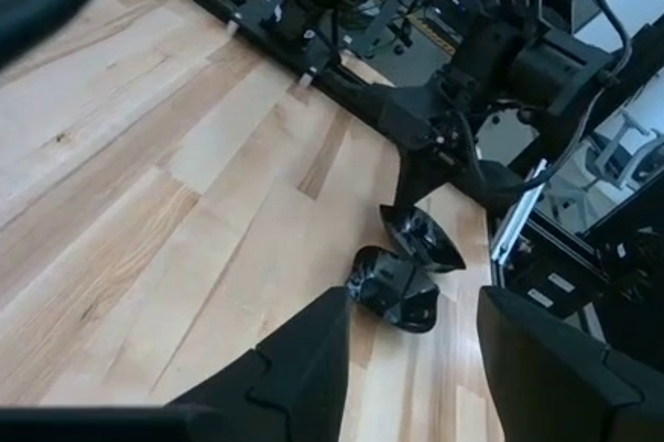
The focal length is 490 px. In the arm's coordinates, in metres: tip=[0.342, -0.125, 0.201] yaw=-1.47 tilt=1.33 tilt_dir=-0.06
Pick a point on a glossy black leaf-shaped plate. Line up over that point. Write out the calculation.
Glossy black leaf-shaped plate: at (391, 287)
Spot straight below the gripper: below the picture
Offset right in the picture ≈ 0.118 m
Offset up in the picture ≈ 0.227 m
Picture right, in the arm's axes = (cos(yaw), sin(yaw)) = (cos(-1.47), sin(-1.47)) = (0.101, -0.995)
Picture up, in the arm's axes = (-sin(yaw), cos(yaw)) = (0.995, 0.101)
Move = offset right × picture right + offset up × picture up = 0.118 × (0.101, -0.995) + 0.227 × (0.995, 0.101) = (0.238, -0.094) m
Goal = tip + move = (0.342, -0.125) + (0.238, -0.094) = (0.580, -0.219) m
Distance to move = √(0.238² + (-0.094)²) = 0.256 m
Lined up before the move (within 0.02 m)? 0.256 ≥ 0.02, so no
